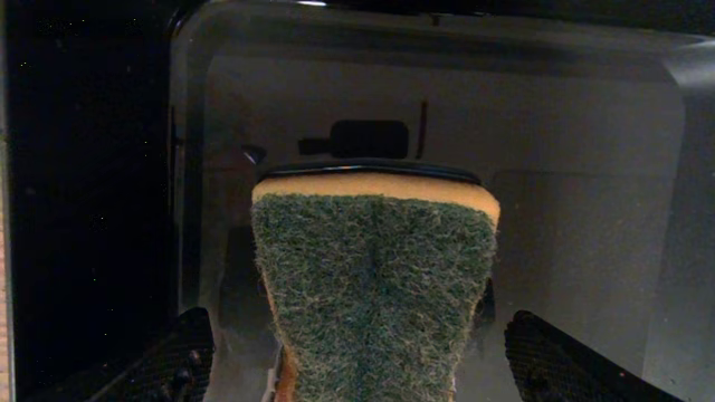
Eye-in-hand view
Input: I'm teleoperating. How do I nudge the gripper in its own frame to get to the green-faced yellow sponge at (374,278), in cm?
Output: 0.4 cm to the right; 2.0 cm up; 0.4 cm back
